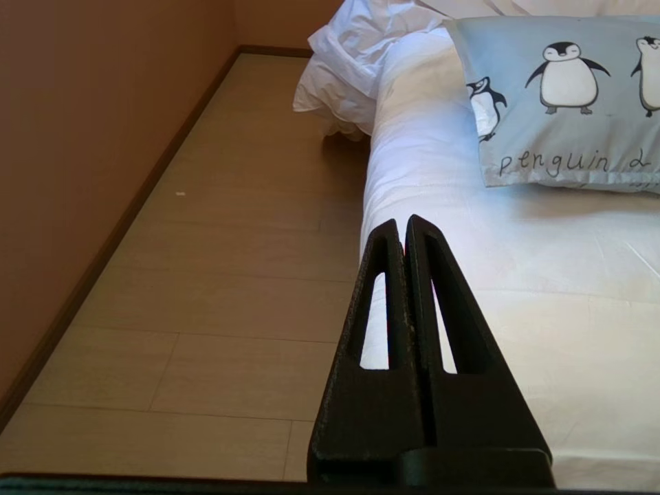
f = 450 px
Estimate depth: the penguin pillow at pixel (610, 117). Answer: approximately 47.5cm
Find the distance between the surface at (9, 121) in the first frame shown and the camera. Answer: approximately 92.8cm
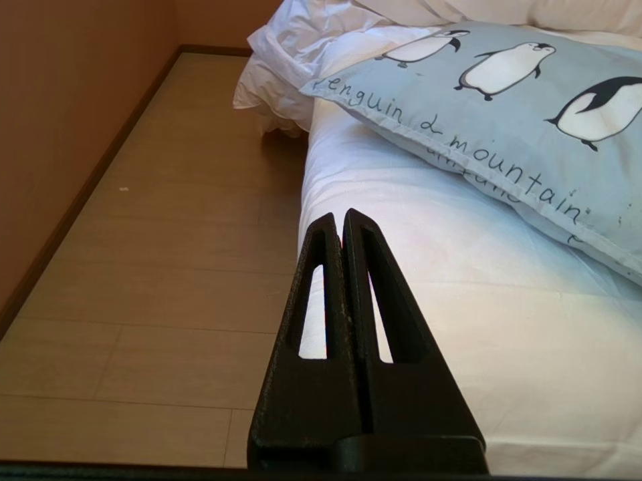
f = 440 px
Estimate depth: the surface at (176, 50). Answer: approximately 226.2cm
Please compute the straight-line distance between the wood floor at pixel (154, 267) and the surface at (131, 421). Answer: approximately 44.2cm
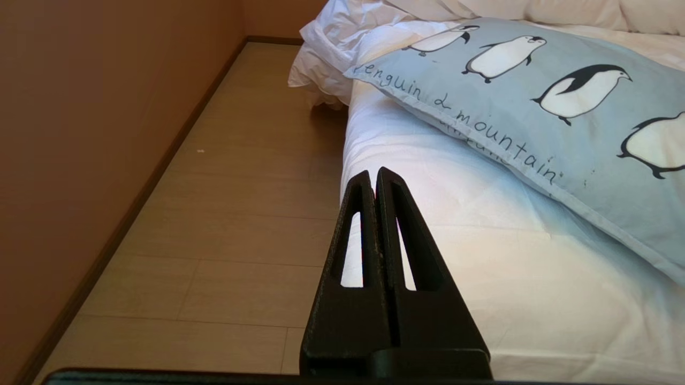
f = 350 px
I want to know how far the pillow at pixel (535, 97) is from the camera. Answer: approximately 46.1cm
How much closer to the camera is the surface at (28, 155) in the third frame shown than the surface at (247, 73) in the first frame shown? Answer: 142.5cm
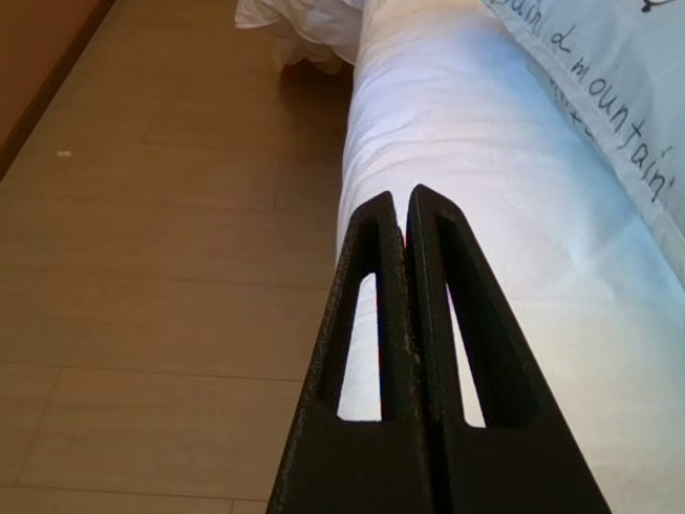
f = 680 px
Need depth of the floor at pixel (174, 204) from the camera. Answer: approximately 135.6cm
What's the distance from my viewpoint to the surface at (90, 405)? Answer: approximately 103.4cm
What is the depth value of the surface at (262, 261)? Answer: approximately 126.0cm
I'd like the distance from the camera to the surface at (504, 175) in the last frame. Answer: approximately 53.9cm
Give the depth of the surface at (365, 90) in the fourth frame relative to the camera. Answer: approximately 69.2cm
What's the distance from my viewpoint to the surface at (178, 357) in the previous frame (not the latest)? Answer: approximately 86.6cm
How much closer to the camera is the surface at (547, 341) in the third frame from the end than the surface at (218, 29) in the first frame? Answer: 165.9cm
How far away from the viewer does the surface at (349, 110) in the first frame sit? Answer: approximately 118.9cm
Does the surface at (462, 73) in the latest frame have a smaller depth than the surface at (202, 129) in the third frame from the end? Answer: yes
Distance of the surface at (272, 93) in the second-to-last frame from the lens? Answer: approximately 183.6cm
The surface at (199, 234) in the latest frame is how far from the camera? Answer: approximately 130.2cm
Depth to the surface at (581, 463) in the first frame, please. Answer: approximately 34.9cm
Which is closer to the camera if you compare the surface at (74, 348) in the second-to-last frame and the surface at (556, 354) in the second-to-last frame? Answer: the surface at (556, 354) in the second-to-last frame
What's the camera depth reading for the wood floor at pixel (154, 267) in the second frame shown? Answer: approximately 119.4cm
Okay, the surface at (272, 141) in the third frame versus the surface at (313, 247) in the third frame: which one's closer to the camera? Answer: the surface at (313, 247) in the third frame
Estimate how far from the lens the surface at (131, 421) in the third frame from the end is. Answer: approximately 88.3cm
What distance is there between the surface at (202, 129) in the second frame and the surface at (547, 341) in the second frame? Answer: approximately 160.1cm
